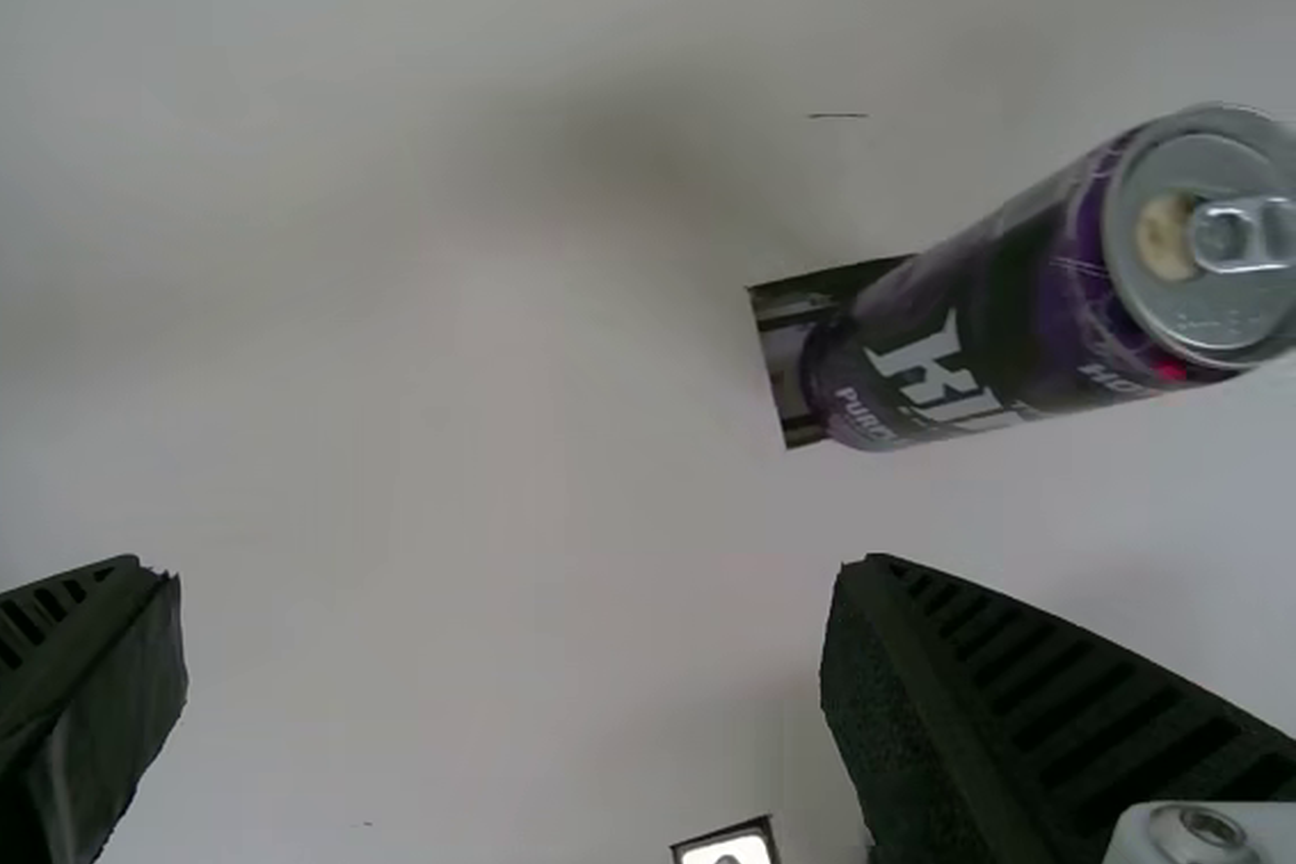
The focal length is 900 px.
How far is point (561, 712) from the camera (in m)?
0.310
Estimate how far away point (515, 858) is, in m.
0.306
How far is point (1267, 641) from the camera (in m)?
0.352
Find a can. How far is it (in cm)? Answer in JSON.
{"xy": [1137, 277], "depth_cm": 17.9}
